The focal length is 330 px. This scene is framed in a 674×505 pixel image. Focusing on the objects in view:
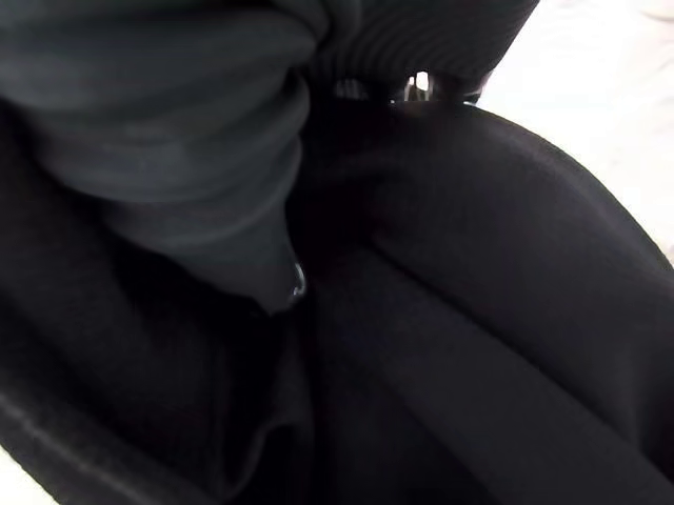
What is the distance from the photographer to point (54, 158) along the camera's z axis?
6.0cm

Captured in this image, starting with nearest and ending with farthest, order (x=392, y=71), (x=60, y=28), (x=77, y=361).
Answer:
(x=60, y=28) < (x=77, y=361) < (x=392, y=71)

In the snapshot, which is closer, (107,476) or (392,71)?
(107,476)

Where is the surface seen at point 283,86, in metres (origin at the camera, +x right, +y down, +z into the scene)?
(-0.009, -0.039, 0.072)

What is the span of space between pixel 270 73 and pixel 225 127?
0.01 m

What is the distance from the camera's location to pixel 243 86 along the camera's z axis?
0.207 ft

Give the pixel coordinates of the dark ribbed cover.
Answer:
(167, 126)

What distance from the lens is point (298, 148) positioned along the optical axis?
0.265 ft

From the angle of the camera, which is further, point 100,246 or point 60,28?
point 100,246

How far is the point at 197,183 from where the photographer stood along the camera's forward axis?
0.07 meters

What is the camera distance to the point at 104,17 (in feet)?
0.14

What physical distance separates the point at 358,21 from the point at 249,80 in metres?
0.03

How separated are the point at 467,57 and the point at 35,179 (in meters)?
0.10

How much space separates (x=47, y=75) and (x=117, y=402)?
0.201 ft

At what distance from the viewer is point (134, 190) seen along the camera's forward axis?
65mm

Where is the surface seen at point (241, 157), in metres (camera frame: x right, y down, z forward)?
(-0.017, -0.023, 0.069)

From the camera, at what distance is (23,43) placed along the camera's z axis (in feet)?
0.14

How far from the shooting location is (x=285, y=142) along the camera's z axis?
0.08 m
